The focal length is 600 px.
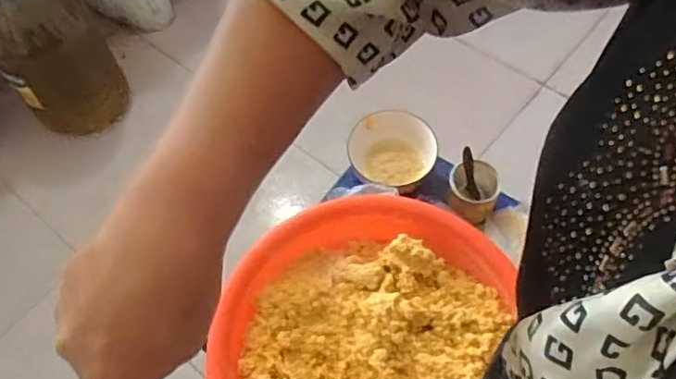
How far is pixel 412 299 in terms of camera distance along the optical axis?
803 mm

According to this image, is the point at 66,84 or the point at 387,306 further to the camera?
the point at 66,84

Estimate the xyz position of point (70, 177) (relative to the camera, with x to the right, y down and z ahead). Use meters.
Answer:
(-0.800, -0.037, 1.800)

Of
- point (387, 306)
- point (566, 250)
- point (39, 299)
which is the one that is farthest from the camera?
point (39, 299)

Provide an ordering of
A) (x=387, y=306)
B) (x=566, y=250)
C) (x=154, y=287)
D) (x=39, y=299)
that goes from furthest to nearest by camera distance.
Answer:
(x=39, y=299) > (x=387, y=306) > (x=154, y=287) > (x=566, y=250)

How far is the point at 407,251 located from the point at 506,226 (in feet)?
0.79

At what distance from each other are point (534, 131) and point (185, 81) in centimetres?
113.5

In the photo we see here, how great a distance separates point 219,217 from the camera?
0.29 m

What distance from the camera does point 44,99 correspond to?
172.2cm

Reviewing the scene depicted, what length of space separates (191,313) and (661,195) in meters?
0.21

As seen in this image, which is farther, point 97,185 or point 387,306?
point 97,185

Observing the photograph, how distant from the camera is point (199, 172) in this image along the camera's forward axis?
288 mm

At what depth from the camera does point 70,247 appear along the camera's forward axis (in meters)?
1.70

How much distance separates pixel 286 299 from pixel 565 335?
0.65 m

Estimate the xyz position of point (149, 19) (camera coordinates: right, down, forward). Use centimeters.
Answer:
(-63.8, -57.5, 203.1)

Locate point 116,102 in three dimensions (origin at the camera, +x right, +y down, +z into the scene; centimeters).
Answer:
(-70.9, -28.0, 191.9)

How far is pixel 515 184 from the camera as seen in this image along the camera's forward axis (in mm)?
1740

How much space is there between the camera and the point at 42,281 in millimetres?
1723

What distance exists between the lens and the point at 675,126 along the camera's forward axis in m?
0.21

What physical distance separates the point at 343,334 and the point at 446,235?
0.21m

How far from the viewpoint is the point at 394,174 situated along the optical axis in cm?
107.9

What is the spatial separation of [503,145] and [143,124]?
1.12m

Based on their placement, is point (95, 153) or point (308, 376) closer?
point (308, 376)
